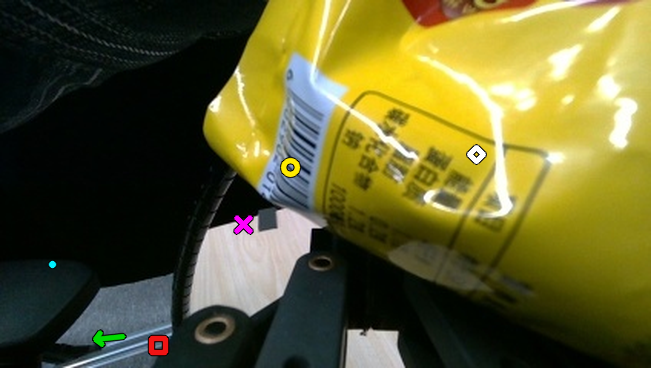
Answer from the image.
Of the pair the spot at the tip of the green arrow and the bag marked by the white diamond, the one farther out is the spot at the tip of the green arrow.
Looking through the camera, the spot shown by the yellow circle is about 6.7cm away.
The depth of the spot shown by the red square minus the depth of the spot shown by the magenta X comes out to 64.6cm.
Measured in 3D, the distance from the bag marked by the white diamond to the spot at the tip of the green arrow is 139.1cm.
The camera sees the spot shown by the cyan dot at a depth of 27.7cm.
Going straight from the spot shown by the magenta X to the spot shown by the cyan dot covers 17.8cm.
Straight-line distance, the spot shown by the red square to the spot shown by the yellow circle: 121.5cm.
